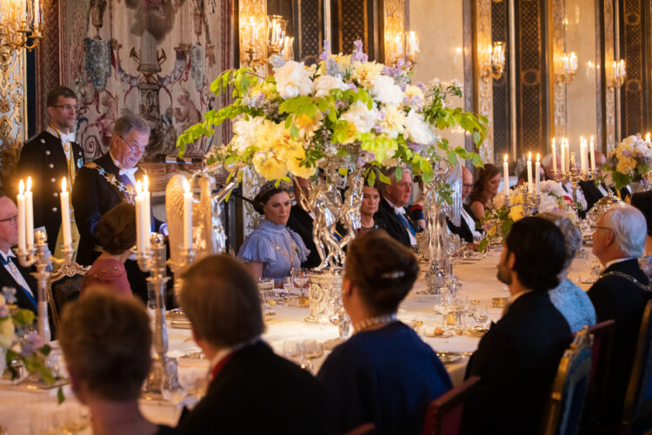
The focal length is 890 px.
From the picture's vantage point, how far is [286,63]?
3445 millimetres

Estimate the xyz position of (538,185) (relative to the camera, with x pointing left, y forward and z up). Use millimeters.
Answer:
(-1156, 4820, 173)

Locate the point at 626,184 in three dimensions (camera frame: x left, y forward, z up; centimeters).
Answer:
(-223, 659, 25)

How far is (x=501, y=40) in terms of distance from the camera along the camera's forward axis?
13.8 meters

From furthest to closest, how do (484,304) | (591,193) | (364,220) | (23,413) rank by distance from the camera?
(591,193) → (364,220) → (484,304) → (23,413)

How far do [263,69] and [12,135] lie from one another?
3.28 m

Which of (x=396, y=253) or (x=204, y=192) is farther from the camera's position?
(x=204, y=192)

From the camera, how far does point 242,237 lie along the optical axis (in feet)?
28.9

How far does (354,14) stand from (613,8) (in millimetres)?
7094

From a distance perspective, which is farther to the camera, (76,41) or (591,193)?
(591,193)

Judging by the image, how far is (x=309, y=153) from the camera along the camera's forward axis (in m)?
3.45

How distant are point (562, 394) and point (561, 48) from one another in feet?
41.7

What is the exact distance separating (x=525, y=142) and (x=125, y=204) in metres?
11.2

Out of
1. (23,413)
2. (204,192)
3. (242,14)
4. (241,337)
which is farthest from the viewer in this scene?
(242,14)

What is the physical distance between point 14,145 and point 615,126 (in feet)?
40.9

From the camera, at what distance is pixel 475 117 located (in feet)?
12.9

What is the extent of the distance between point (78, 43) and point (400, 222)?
112 inches

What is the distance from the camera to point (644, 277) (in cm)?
380

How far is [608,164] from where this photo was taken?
6719mm

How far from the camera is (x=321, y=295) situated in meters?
3.78

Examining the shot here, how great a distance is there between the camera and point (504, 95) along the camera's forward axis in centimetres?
1391

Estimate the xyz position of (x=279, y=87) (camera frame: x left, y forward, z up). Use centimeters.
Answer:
(18, 338, 50)

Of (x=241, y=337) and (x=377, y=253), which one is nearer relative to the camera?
(x=241, y=337)
